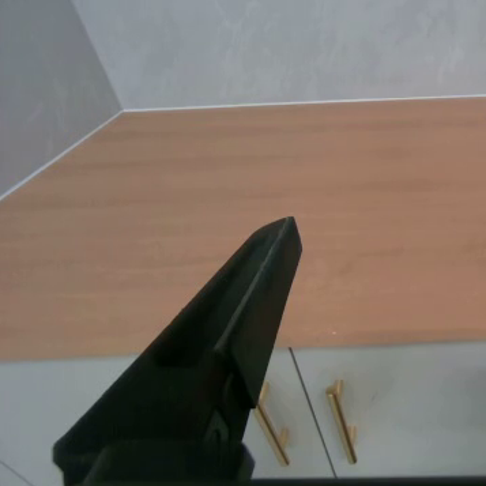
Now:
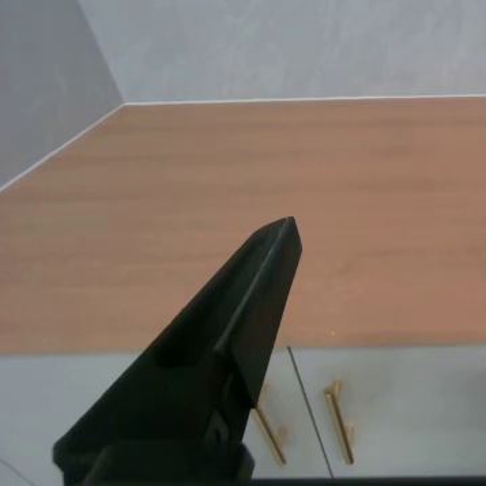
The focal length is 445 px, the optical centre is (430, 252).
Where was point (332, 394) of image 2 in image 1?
[334, 393]
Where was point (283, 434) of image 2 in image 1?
[286, 435]
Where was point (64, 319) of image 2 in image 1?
[67, 324]
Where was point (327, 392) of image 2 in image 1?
[329, 392]
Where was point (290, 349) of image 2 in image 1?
[291, 349]
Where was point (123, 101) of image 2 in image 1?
[121, 108]
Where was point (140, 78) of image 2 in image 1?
[138, 84]
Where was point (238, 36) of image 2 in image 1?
[235, 40]
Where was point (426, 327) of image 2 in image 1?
[426, 325]
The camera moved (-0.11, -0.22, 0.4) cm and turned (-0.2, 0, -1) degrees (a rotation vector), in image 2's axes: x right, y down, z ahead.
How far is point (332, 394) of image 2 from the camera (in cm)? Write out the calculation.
In image 1: (334, 393)
Lens distortion: small
With the camera's turn undone = (334, 393) rotated by (0.2, 0, 1) degrees = (332, 390)
Parallax in y = 390 - 394 = -4 px, too small to triangulate
Estimated depth ≈ 42.8 cm
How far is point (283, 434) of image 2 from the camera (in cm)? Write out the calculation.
In image 1: (286, 435)
Lens distortion: small
With the camera's turn undone = (286, 435) rotated by (0.2, 0, 1) degrees = (283, 431)
Parallax in y = 431 - 434 = -3 px, too small to triangulate
Estimated depth ≈ 49.7 cm
